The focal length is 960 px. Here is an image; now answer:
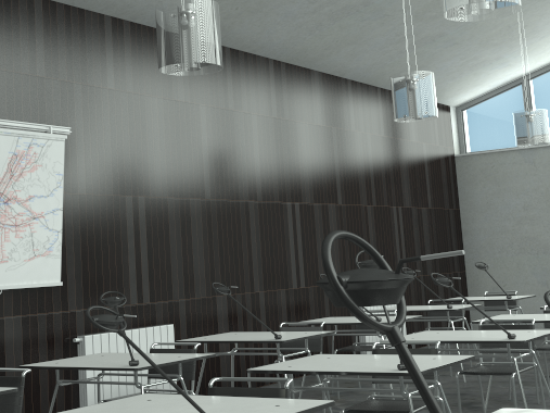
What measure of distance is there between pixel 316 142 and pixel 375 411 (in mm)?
5826

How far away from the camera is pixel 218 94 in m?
9.05

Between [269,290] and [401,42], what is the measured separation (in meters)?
3.25

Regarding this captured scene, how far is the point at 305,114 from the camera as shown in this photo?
1037cm

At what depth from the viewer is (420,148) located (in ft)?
42.0

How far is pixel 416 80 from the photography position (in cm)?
761

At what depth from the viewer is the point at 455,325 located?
13.2 metres

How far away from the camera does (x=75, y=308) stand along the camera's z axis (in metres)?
7.23

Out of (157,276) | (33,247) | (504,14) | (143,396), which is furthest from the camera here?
(157,276)

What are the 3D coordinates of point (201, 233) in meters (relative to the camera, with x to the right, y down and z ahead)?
(-0.66, 0.24, 8.61)

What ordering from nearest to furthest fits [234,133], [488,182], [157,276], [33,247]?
[33,247]
[157,276]
[234,133]
[488,182]

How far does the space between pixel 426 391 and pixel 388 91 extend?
11.3 m

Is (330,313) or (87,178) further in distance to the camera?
(330,313)

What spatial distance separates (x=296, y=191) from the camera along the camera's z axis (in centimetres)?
1005

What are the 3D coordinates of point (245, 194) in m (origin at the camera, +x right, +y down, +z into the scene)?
(-0.28, -0.12, 9.25)

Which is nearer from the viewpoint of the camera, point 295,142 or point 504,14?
point 504,14

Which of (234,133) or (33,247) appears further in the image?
(234,133)

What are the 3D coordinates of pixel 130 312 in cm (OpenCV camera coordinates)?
(-116, 84, 774)

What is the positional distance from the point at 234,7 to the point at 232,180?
1657mm

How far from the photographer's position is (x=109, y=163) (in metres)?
7.68

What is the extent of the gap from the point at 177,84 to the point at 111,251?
69.4 inches

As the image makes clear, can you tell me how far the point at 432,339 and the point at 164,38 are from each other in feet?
7.81

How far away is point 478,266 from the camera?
10.5 m
